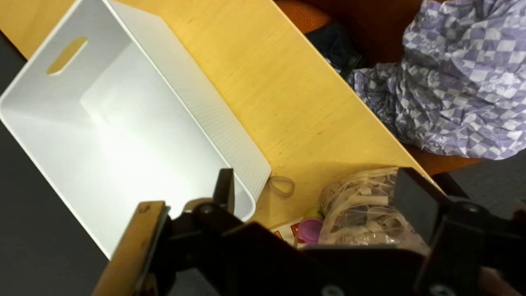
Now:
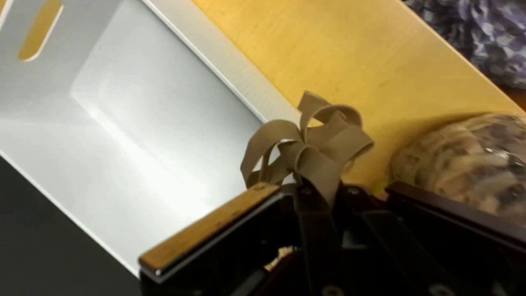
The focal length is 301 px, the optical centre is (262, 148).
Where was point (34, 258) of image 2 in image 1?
[22, 233]
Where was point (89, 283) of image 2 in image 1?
[64, 263]
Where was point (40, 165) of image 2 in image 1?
[45, 155]
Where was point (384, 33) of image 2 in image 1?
[324, 94]
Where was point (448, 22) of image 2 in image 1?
[384, 92]
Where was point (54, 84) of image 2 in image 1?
[68, 93]
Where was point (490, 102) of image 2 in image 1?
[398, 159]
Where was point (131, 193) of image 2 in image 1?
[113, 189]
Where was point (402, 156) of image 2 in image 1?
[329, 190]
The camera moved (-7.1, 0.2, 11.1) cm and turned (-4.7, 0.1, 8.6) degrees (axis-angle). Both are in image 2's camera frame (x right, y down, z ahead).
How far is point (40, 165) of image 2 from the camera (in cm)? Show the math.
Same point in image 1: (45, 155)
Lens distortion: small
Corrected for the turn = (45, 155) rotated by (4.7, -0.1, -8.6) degrees = (46, 163)
Disparity in x = 46 - 40 = 6 px, too small to triangulate
Depth by eye ≈ 40.0 cm
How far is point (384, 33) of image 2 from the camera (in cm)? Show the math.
Same point in image 1: (324, 94)
Lens distortion: small
Corrected for the turn = (324, 94) rotated by (4.7, -0.1, -8.6) degrees = (314, 59)
Disparity in x = 314 - 384 = -70 px
Pixels from centre = 314 - 262 = 52 px
Depth = (focal length * move right - pixels from centre * move ahead) / disparity = (301 * (-7.1) - 52 * 11.1) / (-70) = (-2137.1 - 577.2) / (-70) = -2714.3 / (-70) = 38.8 cm
